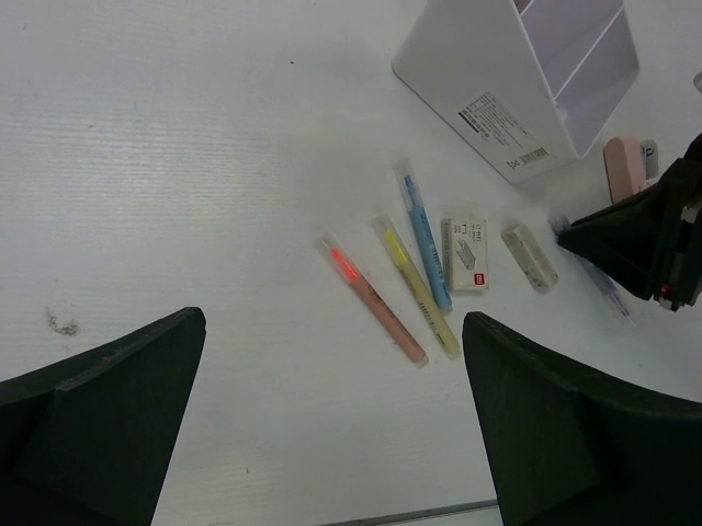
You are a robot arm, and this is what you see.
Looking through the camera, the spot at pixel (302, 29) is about 31.5cm away.
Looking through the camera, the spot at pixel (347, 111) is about 31.7cm away.
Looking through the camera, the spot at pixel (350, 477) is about 29.4cm away.
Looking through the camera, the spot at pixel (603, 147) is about 37.5cm away.
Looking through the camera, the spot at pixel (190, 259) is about 28.0cm away.
